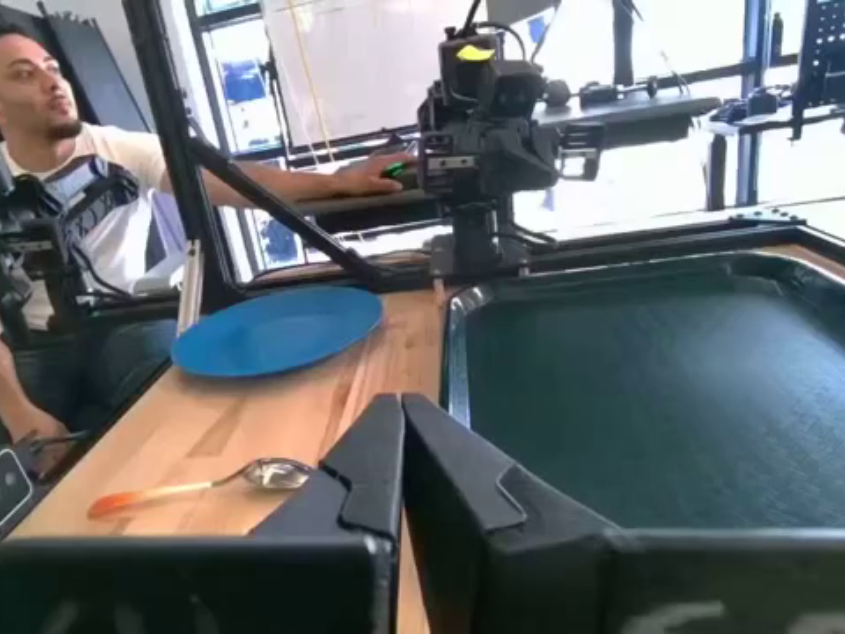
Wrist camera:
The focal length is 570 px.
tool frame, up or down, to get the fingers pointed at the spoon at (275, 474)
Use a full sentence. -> For pointing at the spoon at (275, 474), the required vertical shift in the tool frame is down.
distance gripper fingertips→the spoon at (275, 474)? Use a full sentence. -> The distance separating the spoon at (275, 474) from the fingertips is 12.7 inches.
